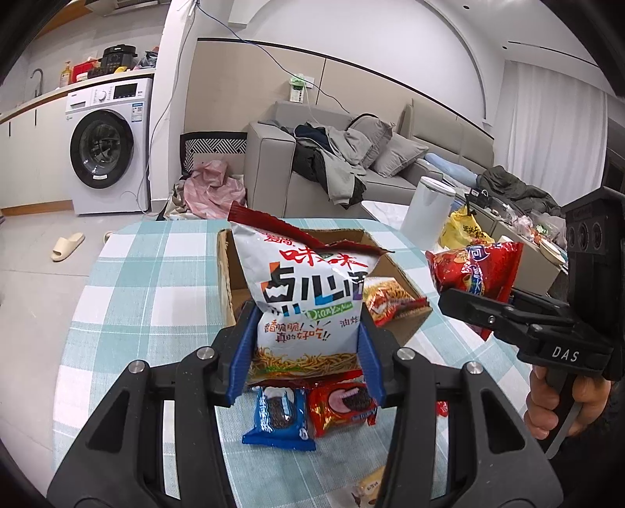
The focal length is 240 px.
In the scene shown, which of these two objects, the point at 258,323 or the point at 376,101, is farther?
the point at 376,101

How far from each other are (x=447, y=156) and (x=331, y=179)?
2113 mm

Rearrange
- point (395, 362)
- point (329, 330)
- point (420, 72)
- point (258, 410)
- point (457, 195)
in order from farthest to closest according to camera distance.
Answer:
point (420, 72), point (457, 195), point (258, 410), point (329, 330), point (395, 362)

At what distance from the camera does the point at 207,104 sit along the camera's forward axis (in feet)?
5.453

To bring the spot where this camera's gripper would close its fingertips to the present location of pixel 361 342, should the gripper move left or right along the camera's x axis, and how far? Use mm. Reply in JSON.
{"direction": "right", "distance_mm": 25}

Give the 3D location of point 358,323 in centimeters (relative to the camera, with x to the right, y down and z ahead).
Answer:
(2.4, 3.7, 10.7)

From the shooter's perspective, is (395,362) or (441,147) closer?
(395,362)

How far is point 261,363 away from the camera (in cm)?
10.4

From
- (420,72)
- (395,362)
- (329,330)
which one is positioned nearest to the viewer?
(395,362)

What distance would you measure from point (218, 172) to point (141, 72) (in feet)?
3.658

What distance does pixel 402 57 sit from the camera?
6.139 feet

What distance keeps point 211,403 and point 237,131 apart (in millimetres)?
2202

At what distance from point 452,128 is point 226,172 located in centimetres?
279.6

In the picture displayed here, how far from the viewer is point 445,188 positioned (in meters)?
0.796

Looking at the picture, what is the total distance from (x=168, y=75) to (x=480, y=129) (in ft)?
13.186

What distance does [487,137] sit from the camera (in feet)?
8.987

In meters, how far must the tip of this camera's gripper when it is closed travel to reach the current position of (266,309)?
0.031

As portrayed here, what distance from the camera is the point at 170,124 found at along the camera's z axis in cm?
131.6

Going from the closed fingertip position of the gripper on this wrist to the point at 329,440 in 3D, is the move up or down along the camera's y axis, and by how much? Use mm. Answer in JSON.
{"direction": "down", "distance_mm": 199}

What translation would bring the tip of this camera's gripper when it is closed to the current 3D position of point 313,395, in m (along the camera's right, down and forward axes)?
(0.008, 0.147, 0.120)

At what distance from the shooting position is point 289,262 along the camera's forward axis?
0.107 metres

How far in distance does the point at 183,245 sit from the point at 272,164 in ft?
3.628

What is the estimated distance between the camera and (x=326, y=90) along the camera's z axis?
1899 mm

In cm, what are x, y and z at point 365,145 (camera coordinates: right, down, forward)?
(47.3, -81.4, 178.9)

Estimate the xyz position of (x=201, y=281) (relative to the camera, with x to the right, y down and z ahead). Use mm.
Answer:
(-191, 65, 402)

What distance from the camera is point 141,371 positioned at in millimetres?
61
